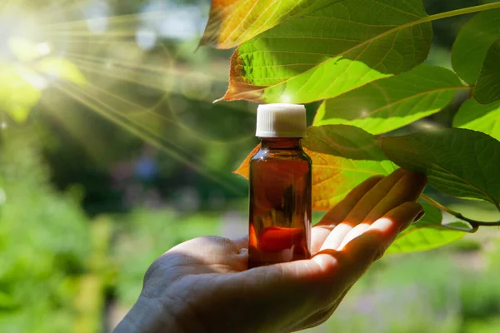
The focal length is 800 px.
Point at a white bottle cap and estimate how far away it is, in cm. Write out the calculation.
Position in the image: (281, 121)
Opposite edges: (257, 121), (306, 120)
Size in the image = sqrt((306 - 257)^2 + (121 - 120)^2) = 49 px
Real size ≈ 2.9 cm
Distance = focal length * real size / size in the image = 800 * 2.9 / 49 = 47.3 cm
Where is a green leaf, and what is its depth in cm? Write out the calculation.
Position in the image: (337, 161)
Opposite edges: (234, 171), (382, 155)
Size in the image = sqrt((382 - 234)^2 + (171 - 155)^2) = 149 px
Real size ≈ 8.6 cm
Distance = focal length * real size / size in the image = 800 * 8.6 / 149 = 46.2 cm
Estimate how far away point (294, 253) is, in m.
0.491
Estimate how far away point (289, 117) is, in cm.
46.4
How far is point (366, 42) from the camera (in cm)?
40.9
